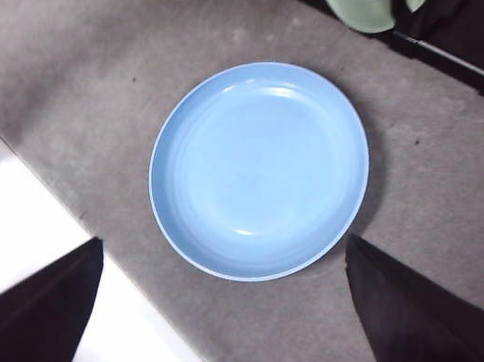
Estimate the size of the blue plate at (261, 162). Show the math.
True size ≈ 19.5 cm
Opposite edges: (149, 172), (367, 172)
Apparent size = 367 - 149 = 218 px
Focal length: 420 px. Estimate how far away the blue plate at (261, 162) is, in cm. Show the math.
Depth = focal length × true size / apparent size = 420 × 19.5 / 218 = 37.6 cm
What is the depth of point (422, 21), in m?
0.359
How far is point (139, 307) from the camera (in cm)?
38.6
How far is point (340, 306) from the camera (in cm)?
33.1
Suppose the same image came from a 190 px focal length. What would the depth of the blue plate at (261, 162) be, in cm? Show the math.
Depth = focal length × true size / apparent size = 190 × 19.5 / 218 = 17.0 cm
